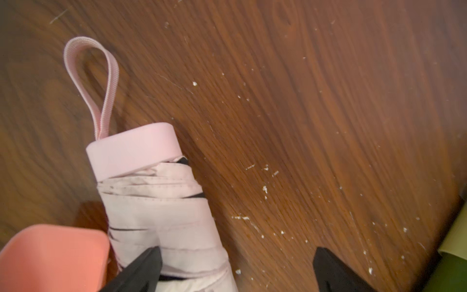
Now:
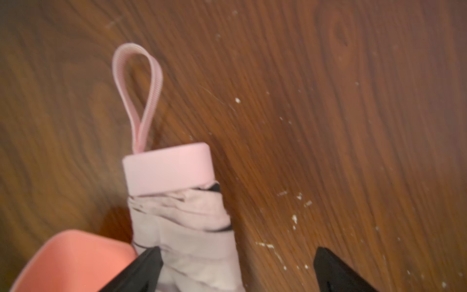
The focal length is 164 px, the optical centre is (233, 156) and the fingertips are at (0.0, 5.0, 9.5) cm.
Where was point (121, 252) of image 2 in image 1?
[95, 237]
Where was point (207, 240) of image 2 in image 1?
[183, 206]
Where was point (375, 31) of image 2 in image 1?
[314, 9]
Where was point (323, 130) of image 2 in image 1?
[279, 103]
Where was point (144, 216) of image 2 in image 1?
[116, 198]
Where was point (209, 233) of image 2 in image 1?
[184, 199]
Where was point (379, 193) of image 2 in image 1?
[338, 155]
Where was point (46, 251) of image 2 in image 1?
[11, 250]
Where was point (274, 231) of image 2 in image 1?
[247, 203]
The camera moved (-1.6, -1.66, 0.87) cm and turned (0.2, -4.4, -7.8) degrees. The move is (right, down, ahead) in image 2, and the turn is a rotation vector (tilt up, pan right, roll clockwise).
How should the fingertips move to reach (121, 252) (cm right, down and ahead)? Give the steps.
Same point in image 1: (95, 237)
Lens distortion: small
Corrected for the turn = (95, 237) rotated by (-0.2, 4.4, 7.8) degrees = (106, 215)
Shift in y = 215 - 252 = -37 px
Pixels from centre = 215 - 156 = 59 px
Depth = (focal length × move down - pixels from centre × move ahead) / shift = (164 × (-1.66) - 59 × 0.87) / (-37) = (-272.24 - 51.33) / (-37) = -323.57 / (-37) = 8.7 cm
Right of the camera ≈ -6.0 cm
Down from the camera ≈ 4.7 cm
From the fingertips = (right, down, depth) - fingertips = (-6.0, 4.7, 8.7) - (0.0, 5.0, 9.5) = (-6.0, -0.3, -0.8) cm
Would the fingertips close on that exact spot? no
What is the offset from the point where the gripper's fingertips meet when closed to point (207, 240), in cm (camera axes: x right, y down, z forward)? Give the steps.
Same point in image 1: (183, 206)
Lens distortion: small
Corrected for the turn = (183, 206) rotated by (-0.2, 4.4, 7.8) degrees = (190, 199)
Shift in y = 199 - 240 = -41 px
Pixels from centre = 199 - 156 = 43 px
Depth = (focal length × move down - pixels from centre × move ahead) / shift = (164 × (-1.66) - 43 × 0.87) / (-41) = (-272.24 - 37.41) / (-41) = -309.65 / (-41) = 7.6 cm
Right of the camera ≈ -1.2 cm
Down from the camera ≈ 3.6 cm
From the fingertips = (right, down, depth) - fingertips = (-1.2, 3.6, 7.6) - (0.0, 5.0, 9.5) = (-1.2, -1.4, -1.9) cm
Would the fingertips close on that exact spot? no
